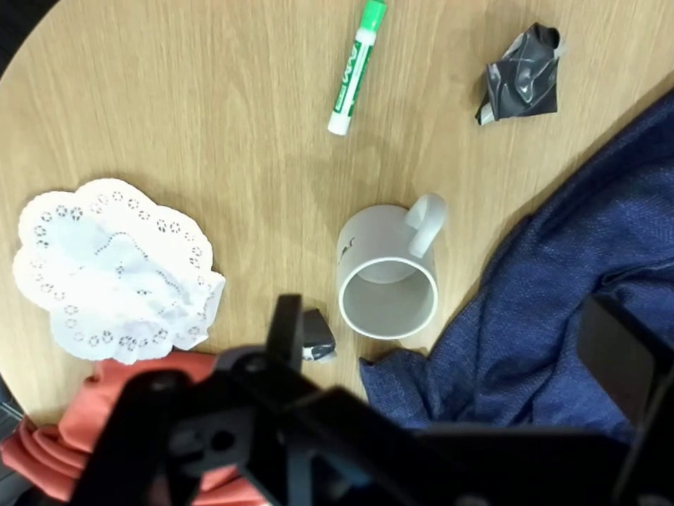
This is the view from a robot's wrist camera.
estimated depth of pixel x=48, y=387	641 millimetres
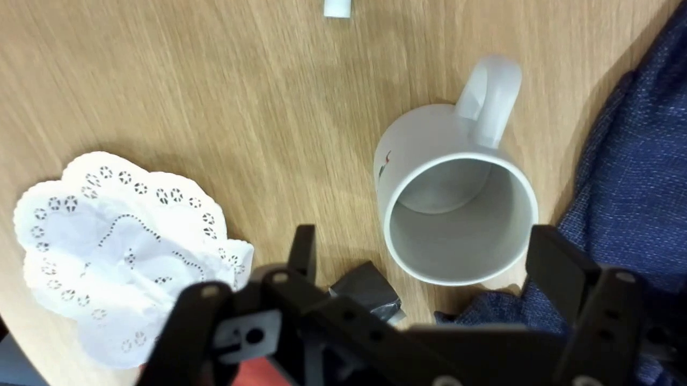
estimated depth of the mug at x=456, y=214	316 millimetres
